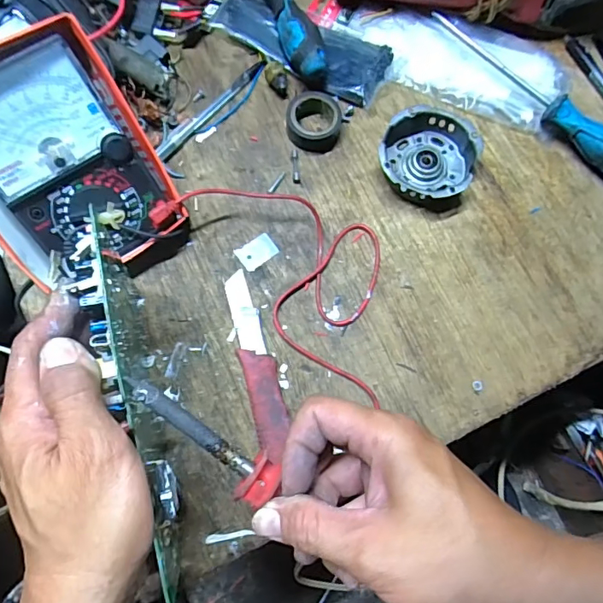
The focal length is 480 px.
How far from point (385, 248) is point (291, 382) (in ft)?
0.462

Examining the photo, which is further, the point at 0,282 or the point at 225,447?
the point at 0,282

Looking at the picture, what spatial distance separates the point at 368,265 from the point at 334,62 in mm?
201

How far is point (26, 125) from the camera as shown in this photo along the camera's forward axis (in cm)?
33.3

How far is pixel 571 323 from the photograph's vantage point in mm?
409

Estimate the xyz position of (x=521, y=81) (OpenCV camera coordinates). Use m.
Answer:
(0.203, -0.203, 0.447)

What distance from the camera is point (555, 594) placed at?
0.191 metres

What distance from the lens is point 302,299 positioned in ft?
1.337

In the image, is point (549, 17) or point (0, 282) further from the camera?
point (549, 17)

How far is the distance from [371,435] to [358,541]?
1.79 inches

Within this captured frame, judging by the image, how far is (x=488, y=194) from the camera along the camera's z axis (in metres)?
0.437

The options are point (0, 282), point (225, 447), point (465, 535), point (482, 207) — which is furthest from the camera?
point (482, 207)

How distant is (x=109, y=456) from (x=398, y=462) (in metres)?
0.128

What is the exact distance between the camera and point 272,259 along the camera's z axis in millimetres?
415

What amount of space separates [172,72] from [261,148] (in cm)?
10.9

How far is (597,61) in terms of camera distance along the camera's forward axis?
47.4 cm

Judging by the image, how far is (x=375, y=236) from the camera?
42.0cm

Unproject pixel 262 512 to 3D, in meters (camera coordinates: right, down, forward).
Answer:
(-0.019, 0.103, 0.238)

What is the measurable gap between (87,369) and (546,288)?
36.7 centimetres

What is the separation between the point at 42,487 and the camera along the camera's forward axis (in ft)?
0.667

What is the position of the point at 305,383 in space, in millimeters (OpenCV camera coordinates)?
(3, 66, 390)

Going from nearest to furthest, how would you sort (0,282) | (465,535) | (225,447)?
(465,535), (225,447), (0,282)

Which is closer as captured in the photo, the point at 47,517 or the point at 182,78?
the point at 47,517
